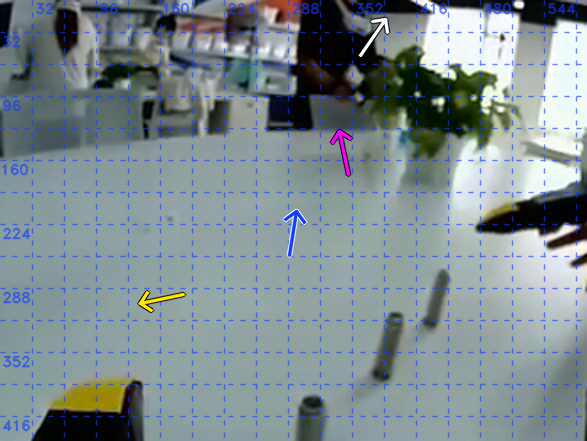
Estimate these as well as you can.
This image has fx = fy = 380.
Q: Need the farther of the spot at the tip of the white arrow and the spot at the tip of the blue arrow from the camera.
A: the spot at the tip of the white arrow
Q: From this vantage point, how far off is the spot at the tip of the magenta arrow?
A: Looks like 1599 millimeters.
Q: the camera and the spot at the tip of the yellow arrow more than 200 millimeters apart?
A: Yes.
